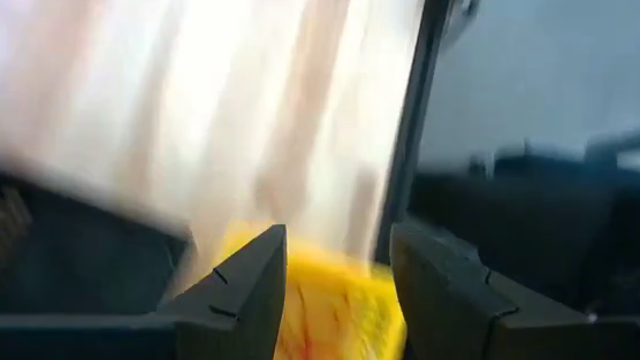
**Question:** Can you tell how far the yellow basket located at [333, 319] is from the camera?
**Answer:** Somewhere near 25.1 centimetres.

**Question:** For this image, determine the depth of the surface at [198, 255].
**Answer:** Around 24.1 centimetres.

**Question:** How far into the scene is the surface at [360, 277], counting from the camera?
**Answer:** That's 21.3 centimetres.

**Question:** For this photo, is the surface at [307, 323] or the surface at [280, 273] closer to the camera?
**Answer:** The surface at [280, 273] sits closer.

